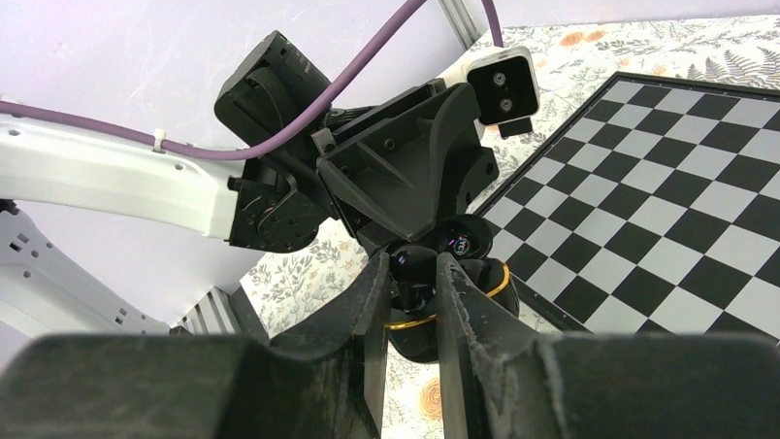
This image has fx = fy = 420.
### Side of the board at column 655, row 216 with respect to the end effector: left or right?
right

### Depth to the board, please. Answer in cm. Number only.
38.2

